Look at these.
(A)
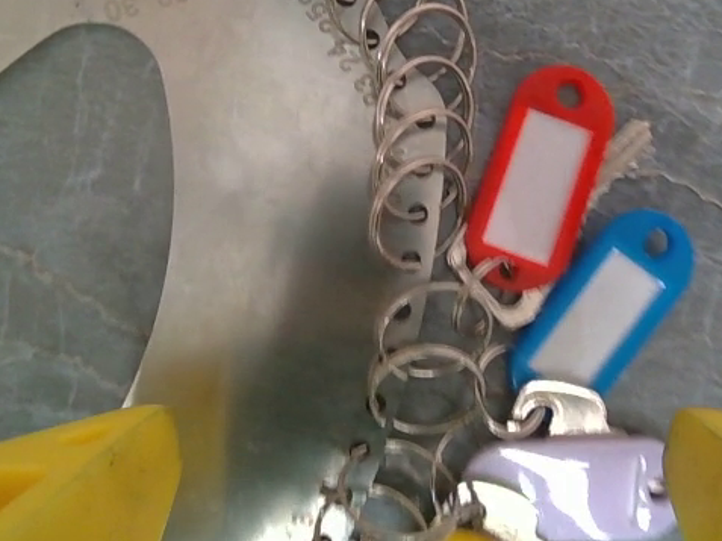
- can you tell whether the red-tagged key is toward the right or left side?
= right
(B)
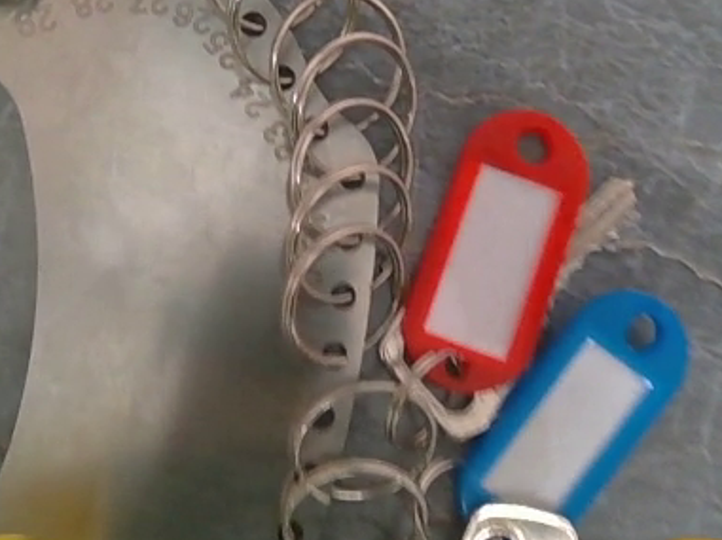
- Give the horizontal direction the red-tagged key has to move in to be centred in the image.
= left
